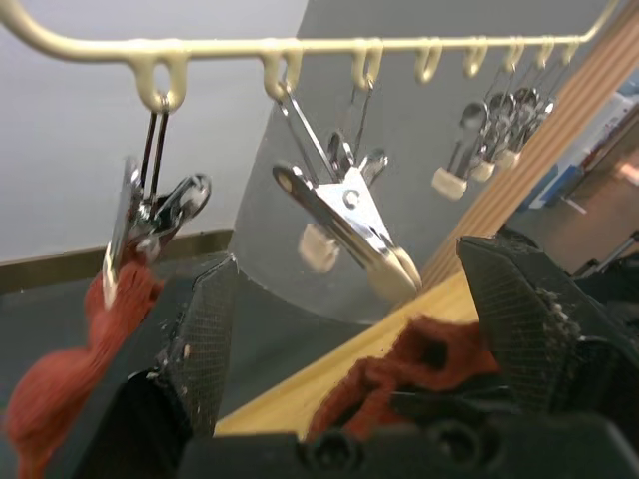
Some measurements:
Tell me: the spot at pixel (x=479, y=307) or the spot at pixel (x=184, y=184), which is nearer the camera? the spot at pixel (x=479, y=307)
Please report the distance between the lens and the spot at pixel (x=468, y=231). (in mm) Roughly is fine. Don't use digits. five hundred thirty-eight millimetres
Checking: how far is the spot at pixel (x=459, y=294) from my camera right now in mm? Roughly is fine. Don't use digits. four hundred ninety-six millimetres
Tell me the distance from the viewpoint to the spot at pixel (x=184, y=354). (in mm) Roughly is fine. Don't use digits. sixty-six millimetres
